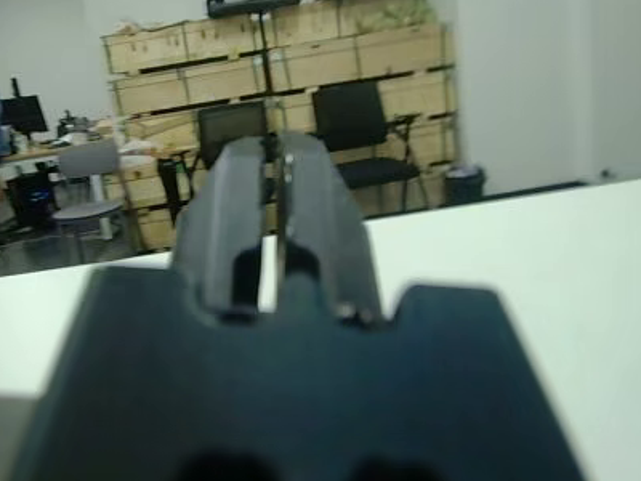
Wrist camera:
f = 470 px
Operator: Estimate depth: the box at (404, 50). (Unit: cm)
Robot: 291.1 centimeters.
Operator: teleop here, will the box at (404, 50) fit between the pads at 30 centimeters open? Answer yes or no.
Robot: Yes.
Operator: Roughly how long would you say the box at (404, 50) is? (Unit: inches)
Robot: 19.0 inches.
